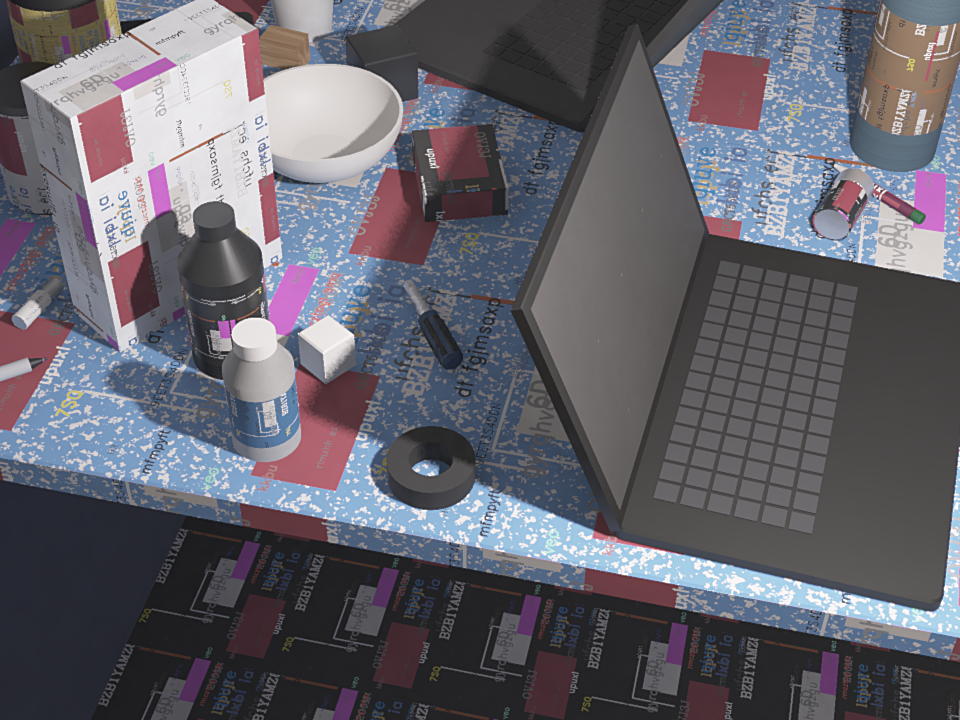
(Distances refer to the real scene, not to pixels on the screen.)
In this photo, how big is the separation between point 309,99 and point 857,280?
0.511m

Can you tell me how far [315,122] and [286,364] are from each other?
387mm

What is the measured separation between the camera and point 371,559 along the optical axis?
2252 mm

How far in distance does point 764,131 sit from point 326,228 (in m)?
0.412

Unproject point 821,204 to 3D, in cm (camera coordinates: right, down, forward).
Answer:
(28.5, -13.0, 131.5)

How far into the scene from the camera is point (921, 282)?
1267 millimetres

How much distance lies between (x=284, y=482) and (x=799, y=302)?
1.417 feet

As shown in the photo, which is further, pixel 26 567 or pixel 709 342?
pixel 26 567

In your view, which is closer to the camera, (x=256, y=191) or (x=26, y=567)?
(x=256, y=191)

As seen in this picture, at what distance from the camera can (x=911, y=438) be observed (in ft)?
3.763

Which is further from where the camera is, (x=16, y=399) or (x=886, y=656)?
(x=886, y=656)

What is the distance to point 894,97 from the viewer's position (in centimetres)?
133.8

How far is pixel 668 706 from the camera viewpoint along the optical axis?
2083mm

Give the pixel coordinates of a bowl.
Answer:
(330, 121)

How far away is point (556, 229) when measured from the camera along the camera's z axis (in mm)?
1024

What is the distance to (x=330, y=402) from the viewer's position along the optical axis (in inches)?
46.60

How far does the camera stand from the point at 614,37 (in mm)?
1511

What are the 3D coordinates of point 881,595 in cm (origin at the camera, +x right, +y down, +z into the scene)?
(26.8, 15.7, 105.3)
